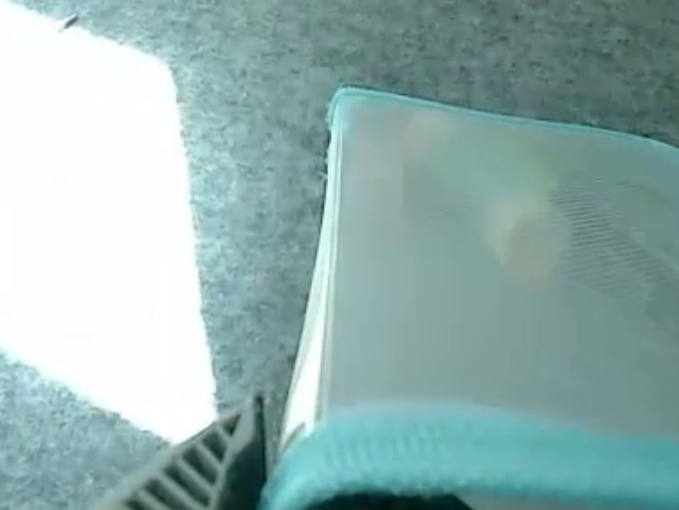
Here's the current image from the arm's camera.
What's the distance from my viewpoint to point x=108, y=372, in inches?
approx. 9.5 inches
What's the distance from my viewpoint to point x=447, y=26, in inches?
approx. 11.7 inches
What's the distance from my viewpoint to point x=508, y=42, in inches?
approx. 11.5 inches
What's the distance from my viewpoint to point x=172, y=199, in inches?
approx. 10.6 inches
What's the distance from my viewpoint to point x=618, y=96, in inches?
approx. 10.9 inches
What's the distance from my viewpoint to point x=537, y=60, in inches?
approx. 11.3 inches
